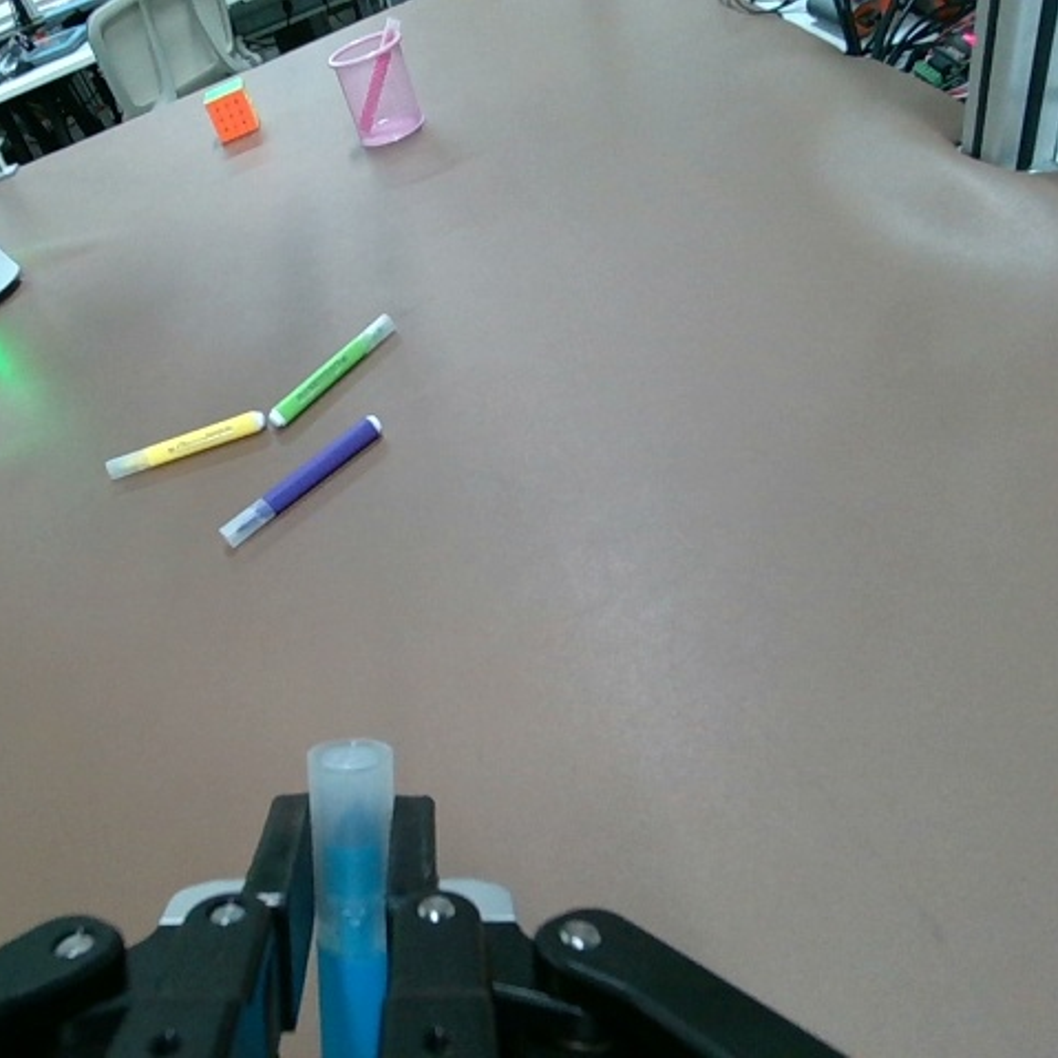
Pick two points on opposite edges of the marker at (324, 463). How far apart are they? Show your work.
True size ≈ 13.1 cm
Opposite edges: (225, 540), (379, 421)
Apparent size = √((379 - 225)² + (540 - 421)²) = 195 px
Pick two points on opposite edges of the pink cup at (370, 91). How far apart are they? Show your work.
True size ≈ 7.4 cm
Opposite edges: (347, 101), (406, 77)
Apparent size = √((406 - 347)² + (101 - 77)²) = 64 px
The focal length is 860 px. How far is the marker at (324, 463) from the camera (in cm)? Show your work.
Distance from the camera = focal length · true size / apparent size = 860 · 13.1 / 195 = 57.8 cm
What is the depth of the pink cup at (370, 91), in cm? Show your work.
Distance from the camera = focal length · true size / apparent size = 860 · 7.4 / 64 = 99.4 cm
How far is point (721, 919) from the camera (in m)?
0.309
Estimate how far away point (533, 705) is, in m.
0.400
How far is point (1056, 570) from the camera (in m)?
0.361
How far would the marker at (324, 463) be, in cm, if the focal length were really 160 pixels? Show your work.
Distance from the camera = focal length · true size / apparent size = 160 · 13.1 / 195 = 10.7 cm
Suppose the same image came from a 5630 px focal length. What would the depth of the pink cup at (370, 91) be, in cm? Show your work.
Distance from the camera = focal length · true size / apparent size = 5630 · 7.4 / 64 = 651.0 cm
